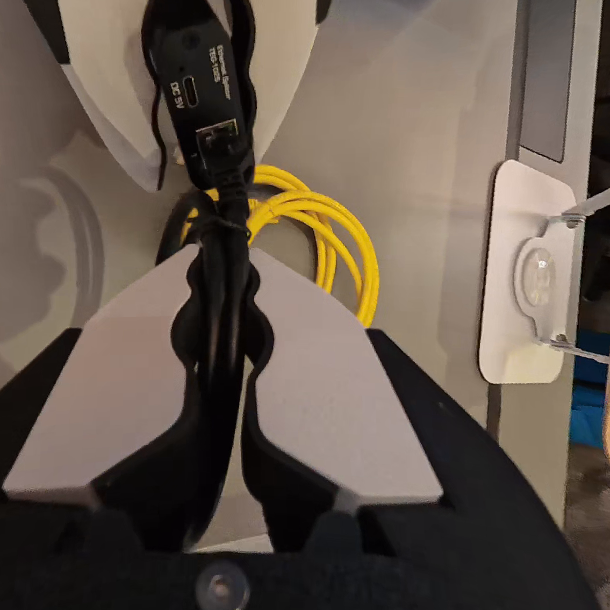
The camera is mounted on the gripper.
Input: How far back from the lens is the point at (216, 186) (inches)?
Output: roughly 4.9 inches
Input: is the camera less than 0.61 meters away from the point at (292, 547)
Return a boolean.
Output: true
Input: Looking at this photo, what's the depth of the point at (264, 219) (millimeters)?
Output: roughly 265 millimeters
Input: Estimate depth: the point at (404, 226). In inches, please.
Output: roughly 15.3 inches
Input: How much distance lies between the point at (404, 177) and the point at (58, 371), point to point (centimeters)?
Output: roughly 35.5 centimeters
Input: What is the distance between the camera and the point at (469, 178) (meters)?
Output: roughly 0.442 meters
